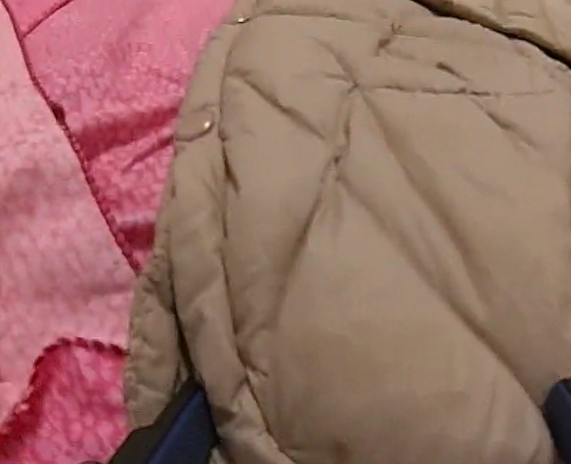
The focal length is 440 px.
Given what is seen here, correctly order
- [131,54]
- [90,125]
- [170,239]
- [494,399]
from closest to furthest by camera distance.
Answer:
[494,399]
[170,239]
[90,125]
[131,54]

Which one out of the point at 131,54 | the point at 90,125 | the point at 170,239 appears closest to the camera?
the point at 170,239

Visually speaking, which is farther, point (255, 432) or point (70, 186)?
point (70, 186)

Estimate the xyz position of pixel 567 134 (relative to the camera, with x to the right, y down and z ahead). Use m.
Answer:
(0.102, -0.038, 0.134)

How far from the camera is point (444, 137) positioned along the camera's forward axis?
12.3 centimetres

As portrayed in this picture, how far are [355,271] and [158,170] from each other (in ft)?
0.286

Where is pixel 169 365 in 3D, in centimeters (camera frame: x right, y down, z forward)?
(-2.9, 3.1, 9.9)

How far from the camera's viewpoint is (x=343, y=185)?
11.2cm

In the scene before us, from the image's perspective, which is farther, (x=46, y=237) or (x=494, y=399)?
(x=46, y=237)

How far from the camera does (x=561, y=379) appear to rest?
83 millimetres

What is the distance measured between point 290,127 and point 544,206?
0.255 ft

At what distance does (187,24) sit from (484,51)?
0.545 ft

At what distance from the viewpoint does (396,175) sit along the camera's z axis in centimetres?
11.4

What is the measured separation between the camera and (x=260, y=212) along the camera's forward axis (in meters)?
0.104

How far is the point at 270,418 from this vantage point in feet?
0.290

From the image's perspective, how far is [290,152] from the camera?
11.6 cm

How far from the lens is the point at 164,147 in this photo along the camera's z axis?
6.28 inches

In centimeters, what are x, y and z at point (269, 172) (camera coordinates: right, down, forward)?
(-0.4, -1.5, 11.0)

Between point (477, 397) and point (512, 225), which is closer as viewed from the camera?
point (477, 397)

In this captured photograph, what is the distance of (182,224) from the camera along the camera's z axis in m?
0.105

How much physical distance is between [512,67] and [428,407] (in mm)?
163

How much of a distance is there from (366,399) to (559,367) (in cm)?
5.0

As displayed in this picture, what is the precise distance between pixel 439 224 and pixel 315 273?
35mm
